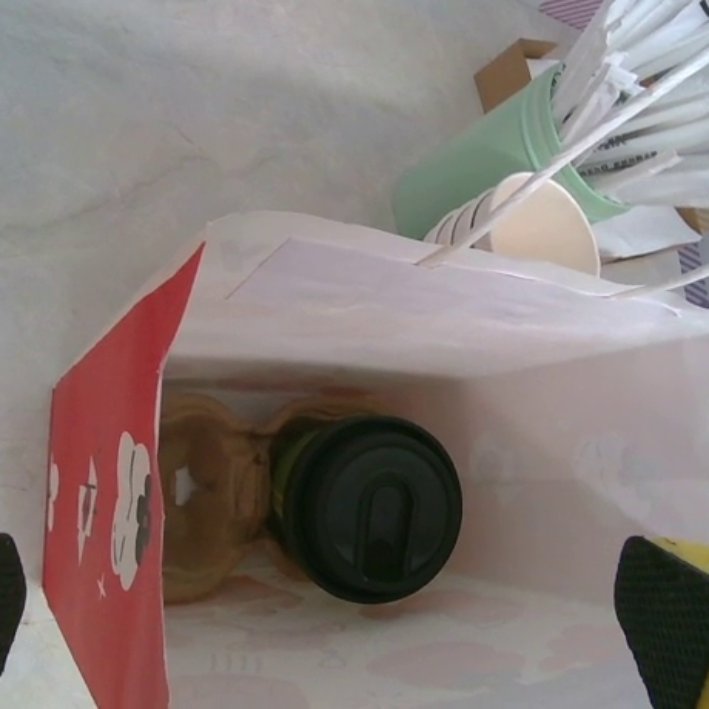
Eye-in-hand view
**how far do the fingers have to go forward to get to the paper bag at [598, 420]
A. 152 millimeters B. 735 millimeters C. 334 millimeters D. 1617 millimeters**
A

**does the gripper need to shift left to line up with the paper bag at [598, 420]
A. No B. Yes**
A

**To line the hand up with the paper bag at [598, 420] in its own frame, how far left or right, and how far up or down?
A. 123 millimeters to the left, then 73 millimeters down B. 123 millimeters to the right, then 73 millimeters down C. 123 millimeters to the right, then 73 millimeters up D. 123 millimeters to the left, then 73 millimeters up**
B

